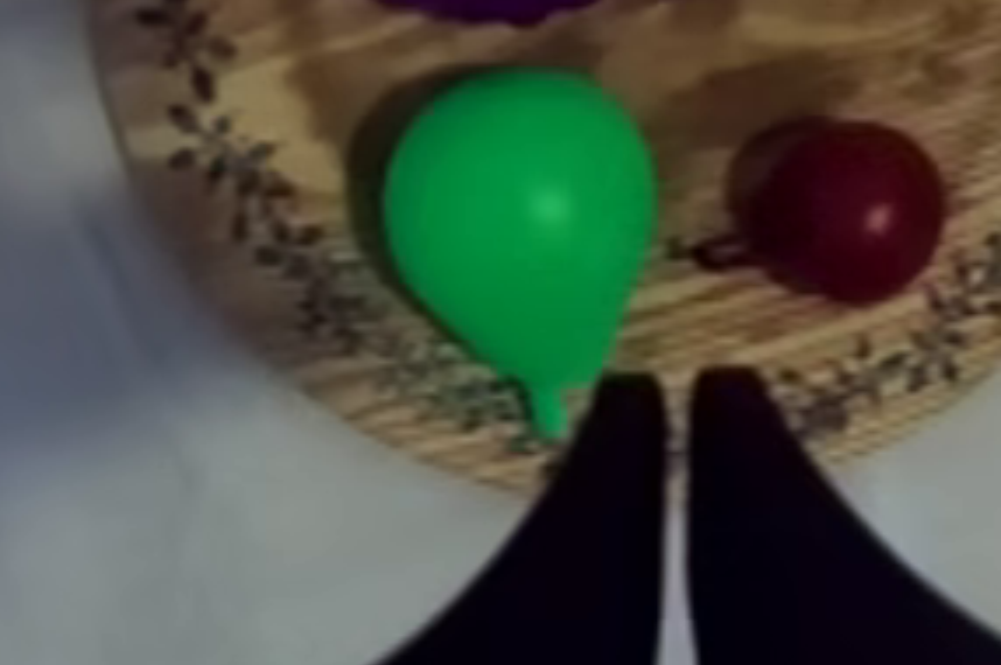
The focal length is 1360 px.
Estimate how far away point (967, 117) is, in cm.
41.3
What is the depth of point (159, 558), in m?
0.36
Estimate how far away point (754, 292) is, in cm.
39.9
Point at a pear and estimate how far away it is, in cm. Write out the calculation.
Position in the image: (519, 218)
Opposite edges: (426, 103), (620, 315)
Apparent span = √((620 − 426)² + (315 − 103)²) = 287 px
Physical span ≈ 7.3 cm
Depth = focal length × physical span / apparent span = 1360 × 7.3 / 287 = 34.6 cm
